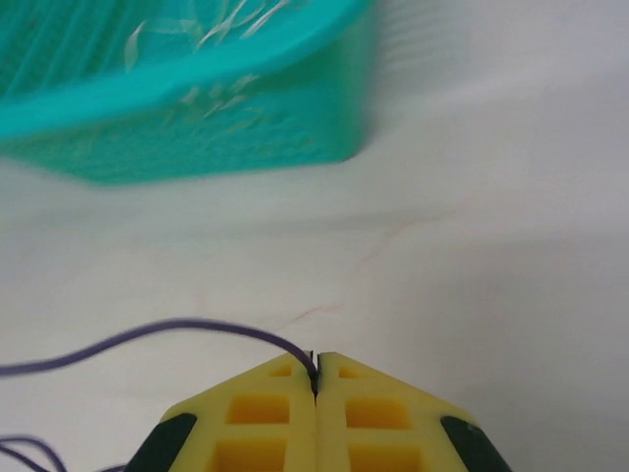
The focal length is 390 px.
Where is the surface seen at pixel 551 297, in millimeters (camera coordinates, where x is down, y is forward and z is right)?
(23, 146, 91)

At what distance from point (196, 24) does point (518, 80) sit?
0.245 meters

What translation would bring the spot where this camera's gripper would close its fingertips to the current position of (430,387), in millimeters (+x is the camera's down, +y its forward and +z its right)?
(25, 55, 44)

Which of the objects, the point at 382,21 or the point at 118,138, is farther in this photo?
the point at 382,21

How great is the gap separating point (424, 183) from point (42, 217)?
27.7 cm

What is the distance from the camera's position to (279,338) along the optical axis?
6.99 inches

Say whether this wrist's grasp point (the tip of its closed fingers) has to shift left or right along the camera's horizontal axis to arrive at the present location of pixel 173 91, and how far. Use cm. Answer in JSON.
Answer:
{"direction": "left", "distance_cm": 4.3}

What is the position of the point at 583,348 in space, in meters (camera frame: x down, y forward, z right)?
(0.040, 0.136, 0.096)

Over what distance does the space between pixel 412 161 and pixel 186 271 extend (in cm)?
13.5

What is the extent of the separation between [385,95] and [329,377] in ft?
0.579

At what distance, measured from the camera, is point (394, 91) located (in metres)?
0.213

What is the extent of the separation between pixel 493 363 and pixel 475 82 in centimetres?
13.8

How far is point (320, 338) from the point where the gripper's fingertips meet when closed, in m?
0.079

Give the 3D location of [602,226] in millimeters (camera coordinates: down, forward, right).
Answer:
(-4, 149, 113)

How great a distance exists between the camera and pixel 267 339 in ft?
0.597

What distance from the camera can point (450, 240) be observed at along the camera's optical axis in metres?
0.169

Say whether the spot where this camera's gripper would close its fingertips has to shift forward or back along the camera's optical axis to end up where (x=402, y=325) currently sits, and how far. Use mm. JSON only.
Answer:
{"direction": "forward", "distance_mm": 68}

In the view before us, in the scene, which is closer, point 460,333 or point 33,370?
point 460,333

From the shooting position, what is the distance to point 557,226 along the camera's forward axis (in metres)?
0.155

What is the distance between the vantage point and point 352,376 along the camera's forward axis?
81 mm

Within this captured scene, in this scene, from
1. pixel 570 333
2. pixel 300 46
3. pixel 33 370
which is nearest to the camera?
pixel 300 46

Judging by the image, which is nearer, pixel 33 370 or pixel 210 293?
pixel 210 293

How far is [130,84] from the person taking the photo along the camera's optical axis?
0.120 meters

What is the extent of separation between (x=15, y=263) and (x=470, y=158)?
0.312m

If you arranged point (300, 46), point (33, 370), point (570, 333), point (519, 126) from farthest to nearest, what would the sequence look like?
point (33, 370)
point (519, 126)
point (570, 333)
point (300, 46)

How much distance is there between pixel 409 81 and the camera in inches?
8.36

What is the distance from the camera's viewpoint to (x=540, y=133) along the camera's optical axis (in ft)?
0.568
